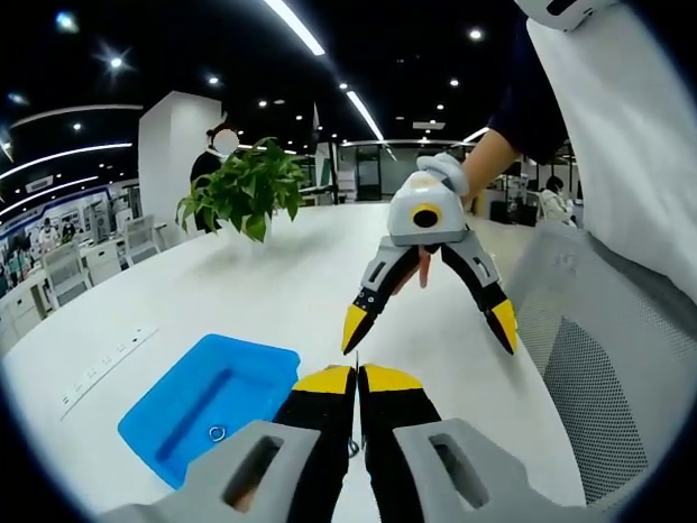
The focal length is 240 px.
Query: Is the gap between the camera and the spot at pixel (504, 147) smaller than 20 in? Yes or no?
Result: yes
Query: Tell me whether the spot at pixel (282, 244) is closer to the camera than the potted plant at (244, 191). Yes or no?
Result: no
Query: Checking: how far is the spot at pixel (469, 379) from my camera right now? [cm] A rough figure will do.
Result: approx. 21 cm
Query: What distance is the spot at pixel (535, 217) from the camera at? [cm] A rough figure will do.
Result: approx. 401 cm
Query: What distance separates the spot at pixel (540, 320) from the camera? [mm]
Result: approx. 257 mm
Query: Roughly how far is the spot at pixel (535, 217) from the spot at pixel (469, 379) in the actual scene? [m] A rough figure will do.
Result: approx. 5.66 m
